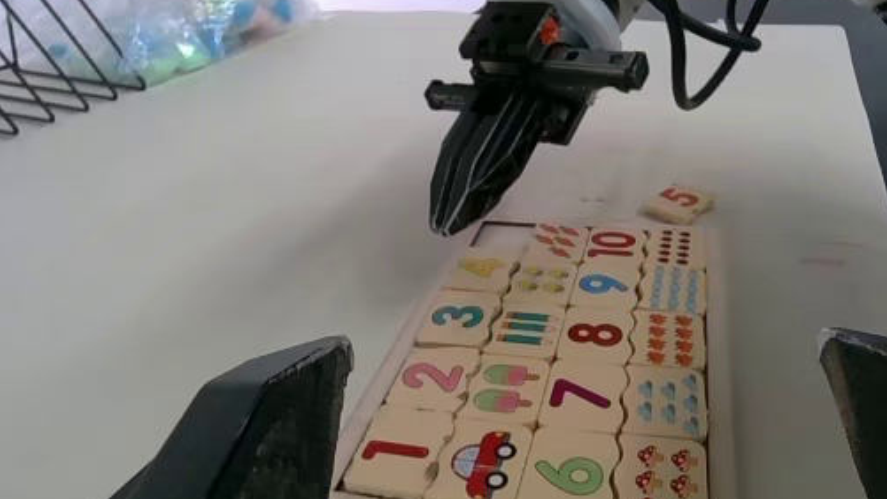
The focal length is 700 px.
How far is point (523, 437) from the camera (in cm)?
23.3
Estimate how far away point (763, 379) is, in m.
0.259
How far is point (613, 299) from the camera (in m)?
0.299
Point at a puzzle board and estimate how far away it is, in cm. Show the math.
Position in the image: (544, 413)
Endpoints: (382, 364), (730, 407)
Apparent size = sqrt((730 - 382)^2 + (407 - 364)^2) = 351 px
True size: about 13.0 cm
Distance from the camera = focal length * true size / apparent size = 700 * 13.0 / 351 = 25.9 cm
